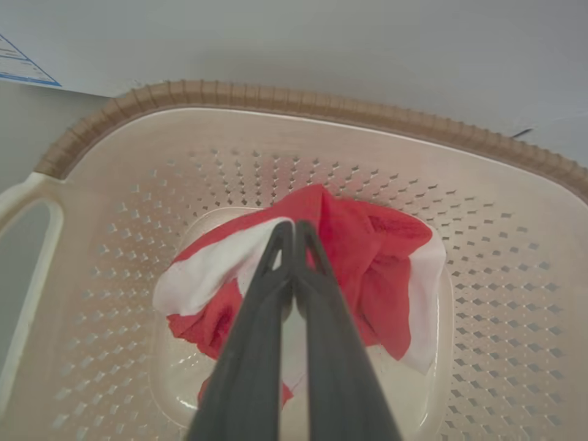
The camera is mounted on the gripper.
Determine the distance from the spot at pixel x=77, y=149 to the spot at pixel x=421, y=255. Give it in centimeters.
25.7 centimeters
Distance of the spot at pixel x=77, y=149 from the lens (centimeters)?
14.2 centimeters
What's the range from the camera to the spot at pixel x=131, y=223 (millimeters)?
199 millimeters
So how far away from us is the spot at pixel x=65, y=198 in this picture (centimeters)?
14.5 centimeters
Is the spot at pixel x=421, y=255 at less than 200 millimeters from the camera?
no
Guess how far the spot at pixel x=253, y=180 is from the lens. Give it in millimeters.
236 millimeters
